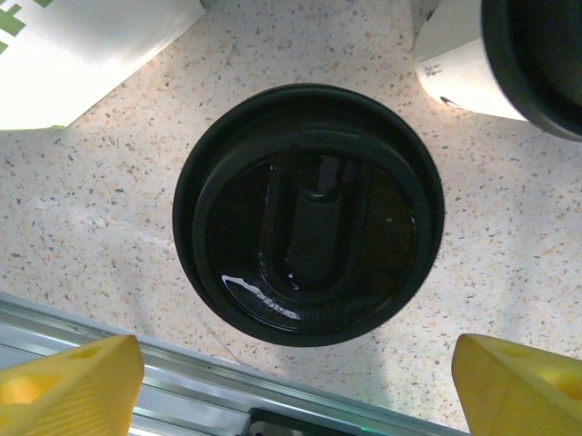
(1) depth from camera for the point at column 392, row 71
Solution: 20.6 cm
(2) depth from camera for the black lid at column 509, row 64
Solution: 10.4 cm
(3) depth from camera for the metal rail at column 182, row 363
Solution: 25.8 cm
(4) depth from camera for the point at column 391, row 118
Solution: 10.3 cm
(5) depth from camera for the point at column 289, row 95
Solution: 10.1 cm
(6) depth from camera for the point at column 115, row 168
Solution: 21.9 cm
